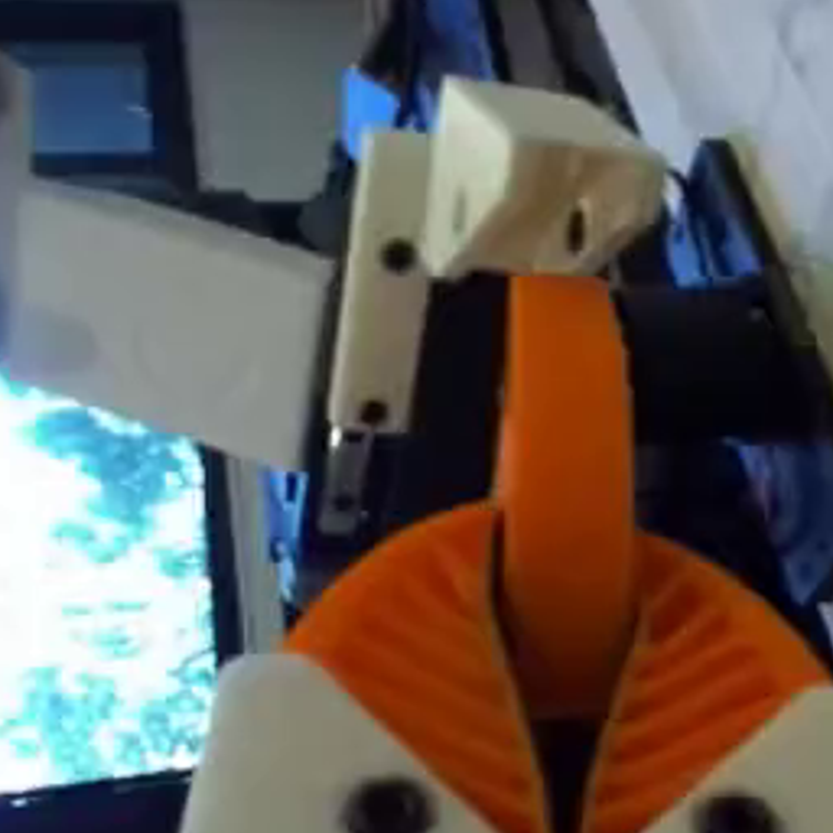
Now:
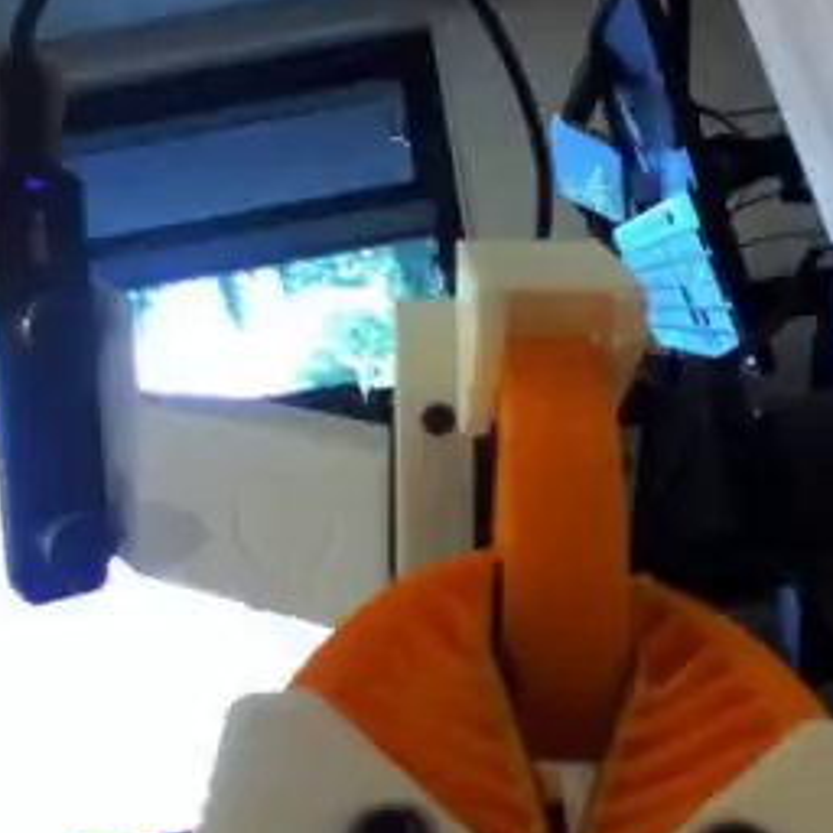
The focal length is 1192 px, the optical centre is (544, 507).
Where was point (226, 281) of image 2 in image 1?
out of view
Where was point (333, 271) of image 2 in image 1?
hidden
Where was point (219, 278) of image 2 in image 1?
out of view
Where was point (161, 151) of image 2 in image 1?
out of view
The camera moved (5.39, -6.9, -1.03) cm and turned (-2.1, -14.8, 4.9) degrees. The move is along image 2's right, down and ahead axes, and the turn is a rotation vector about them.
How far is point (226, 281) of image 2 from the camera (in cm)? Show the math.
In image 1: out of view, so can't triangulate
Estimated depth ≈ 249.0 cm
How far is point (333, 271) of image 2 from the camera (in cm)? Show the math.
In image 1: hidden, so can't triangulate
Estimated depth ≈ 250.8 cm
